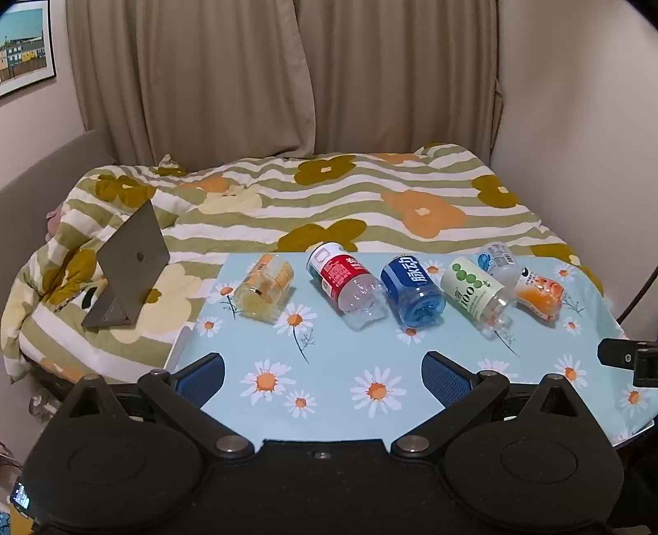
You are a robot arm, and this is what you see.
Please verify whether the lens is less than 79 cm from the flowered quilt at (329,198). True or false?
False.

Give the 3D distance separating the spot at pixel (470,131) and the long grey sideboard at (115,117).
Long grey sideboard not found.

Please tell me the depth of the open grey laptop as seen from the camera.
64.5 cm.

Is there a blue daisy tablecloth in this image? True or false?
True.

